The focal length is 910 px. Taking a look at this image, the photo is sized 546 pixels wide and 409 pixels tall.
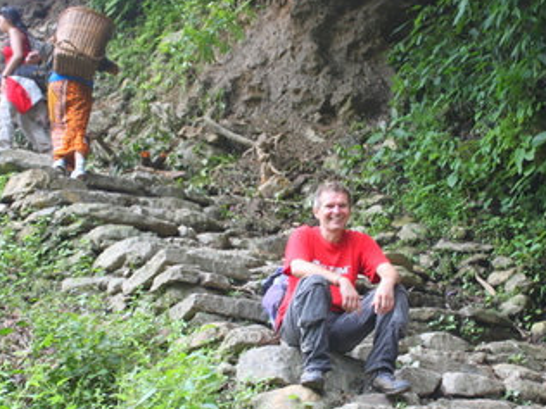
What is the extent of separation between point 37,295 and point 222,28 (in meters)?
6.37

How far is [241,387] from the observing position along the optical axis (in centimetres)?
425

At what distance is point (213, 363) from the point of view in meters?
4.42

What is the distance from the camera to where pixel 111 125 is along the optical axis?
12.6 meters

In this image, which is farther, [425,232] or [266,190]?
[266,190]

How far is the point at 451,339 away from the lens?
6058 millimetres

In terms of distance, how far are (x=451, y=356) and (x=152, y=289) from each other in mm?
1869

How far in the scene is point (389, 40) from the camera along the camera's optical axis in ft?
36.8

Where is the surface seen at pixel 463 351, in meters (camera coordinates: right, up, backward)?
(1.26, -0.97, -5.97)

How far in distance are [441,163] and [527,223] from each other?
1.13 metres

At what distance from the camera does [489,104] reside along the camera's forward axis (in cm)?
826

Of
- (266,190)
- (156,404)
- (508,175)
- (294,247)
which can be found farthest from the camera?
(266,190)

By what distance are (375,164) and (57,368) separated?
5767 mm

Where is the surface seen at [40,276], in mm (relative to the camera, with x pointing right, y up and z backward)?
(-1583, -495, -6304)

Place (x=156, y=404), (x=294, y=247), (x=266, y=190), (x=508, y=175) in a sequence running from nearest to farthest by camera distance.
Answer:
(x=156, y=404) < (x=294, y=247) < (x=508, y=175) < (x=266, y=190)

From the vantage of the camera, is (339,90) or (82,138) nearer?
(82,138)

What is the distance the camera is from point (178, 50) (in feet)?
37.5

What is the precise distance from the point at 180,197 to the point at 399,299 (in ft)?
16.6

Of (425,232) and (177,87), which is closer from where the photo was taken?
(425,232)

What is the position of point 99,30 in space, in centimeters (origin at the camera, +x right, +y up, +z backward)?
(-167, 169, -888)

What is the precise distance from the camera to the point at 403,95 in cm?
993

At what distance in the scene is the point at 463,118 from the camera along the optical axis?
368 inches

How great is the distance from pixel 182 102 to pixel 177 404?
8732 mm
